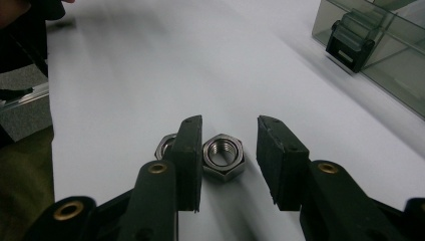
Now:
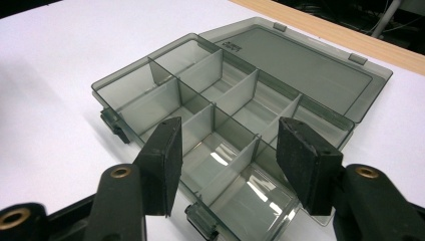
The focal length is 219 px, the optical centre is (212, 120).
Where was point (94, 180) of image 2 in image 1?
[313, 110]
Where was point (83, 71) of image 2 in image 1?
out of view
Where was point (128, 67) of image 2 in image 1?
out of view
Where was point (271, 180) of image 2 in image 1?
out of view
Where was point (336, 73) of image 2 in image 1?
out of view
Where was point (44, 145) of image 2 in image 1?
[234, 58]
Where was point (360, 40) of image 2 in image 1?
out of view
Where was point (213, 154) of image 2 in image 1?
out of view
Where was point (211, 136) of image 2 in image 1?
out of view
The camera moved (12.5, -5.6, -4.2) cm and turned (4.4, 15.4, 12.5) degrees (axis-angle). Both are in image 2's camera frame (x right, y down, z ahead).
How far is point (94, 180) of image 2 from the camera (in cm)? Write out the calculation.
In image 1: (313, 110)
Lens distortion: small
Corrected for the turn = (313, 110) rotated by (-4.4, -15.4, -12.5) degrees = (246, 113)
Disparity in x = 246 − 94 = 152 px
Pixels from centre = 246 − 212 = 34 px
Depth = (focal length × move right − pixels from centre × move ahead) / disparity = (219 × 12.5 − 34 × (-4.2)) / 152 = (2737.5 − (-142.8)) / 152 = 2880.3 / 152 = 18.9 cm
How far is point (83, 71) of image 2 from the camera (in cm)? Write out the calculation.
In image 1: out of view, so can't triangulate
Depth ≈ 27.9 cm
